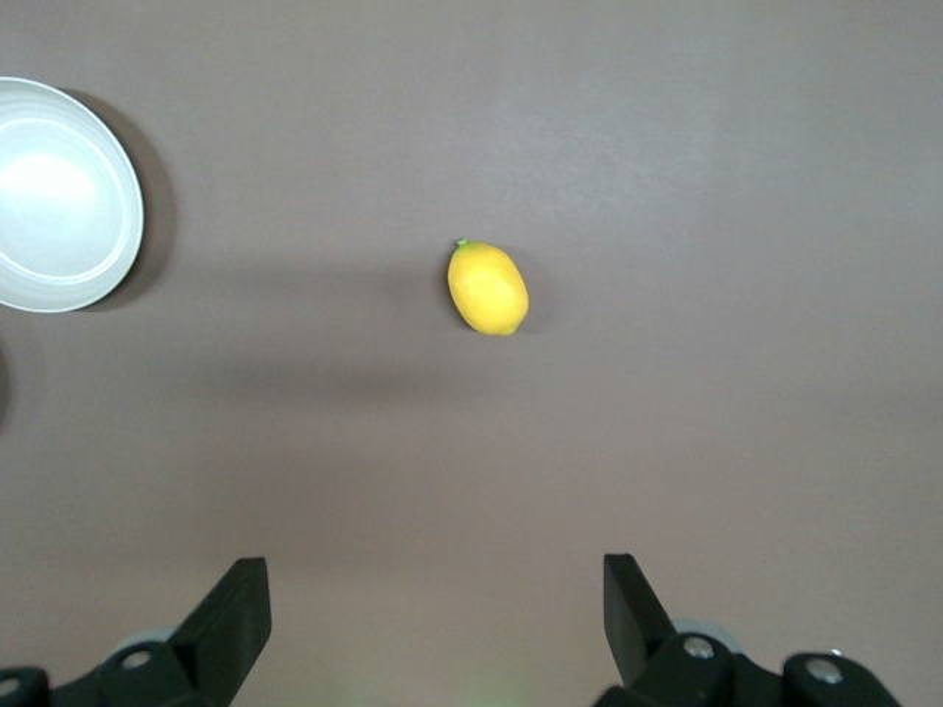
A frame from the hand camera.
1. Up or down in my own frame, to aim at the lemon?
up
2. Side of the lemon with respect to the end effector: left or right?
right
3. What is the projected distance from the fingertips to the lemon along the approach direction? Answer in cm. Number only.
33.3
